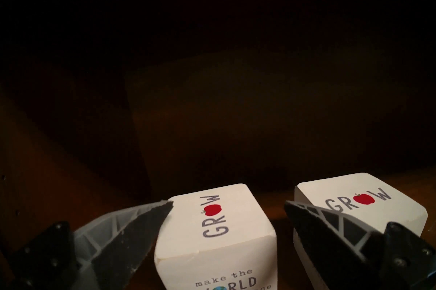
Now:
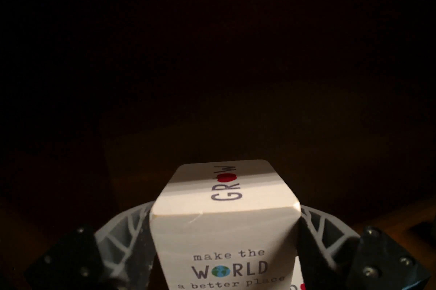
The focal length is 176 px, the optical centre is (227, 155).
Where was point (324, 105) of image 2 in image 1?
[360, 42]
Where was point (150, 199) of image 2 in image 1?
[172, 137]
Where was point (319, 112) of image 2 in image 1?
[355, 48]
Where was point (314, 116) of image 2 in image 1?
[351, 52]
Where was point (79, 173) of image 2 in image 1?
[99, 98]
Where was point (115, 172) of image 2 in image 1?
[137, 108]
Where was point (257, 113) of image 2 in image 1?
[291, 43]
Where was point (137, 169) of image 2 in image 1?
[159, 105]
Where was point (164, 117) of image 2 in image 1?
[189, 46]
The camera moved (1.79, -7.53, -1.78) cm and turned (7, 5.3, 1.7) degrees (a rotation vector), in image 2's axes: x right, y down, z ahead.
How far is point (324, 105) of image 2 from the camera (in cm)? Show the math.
Same point in image 1: (360, 42)
Lens distortion: too large to triangulate
Estimated depth ~ 31.7 cm
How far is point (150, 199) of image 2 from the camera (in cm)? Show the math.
Same point in image 1: (172, 137)
Lens distortion: small
With the camera's turn undone = (172, 137) rotated by (-7, -5.3, -1.7) degrees = (154, 160)
Disparity in y = 160 - 199 = -39 px
Pixels from centre = 160 - 155 = 5 px
Depth = (focal length * move down - pixels from centre * move ahead) / disparity = (176 * (-7.53) - 5 * (-1.78)) / (-39) = (-1325.28 - (-8.9)) / (-39) = -1316.38 / (-39) = 33.8 cm
